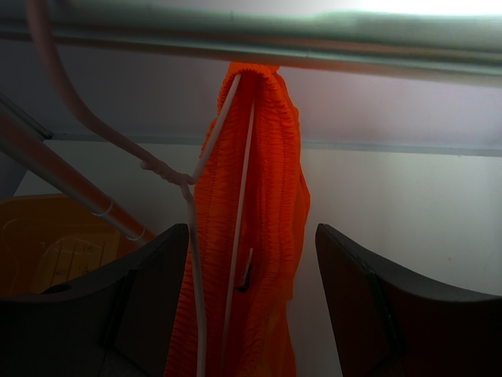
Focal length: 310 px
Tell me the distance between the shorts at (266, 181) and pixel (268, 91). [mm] 81
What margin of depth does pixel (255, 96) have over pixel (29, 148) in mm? 74
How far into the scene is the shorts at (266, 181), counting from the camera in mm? 289
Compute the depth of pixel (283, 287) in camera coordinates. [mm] 257
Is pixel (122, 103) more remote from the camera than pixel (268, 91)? Yes.
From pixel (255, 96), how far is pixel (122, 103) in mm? 490
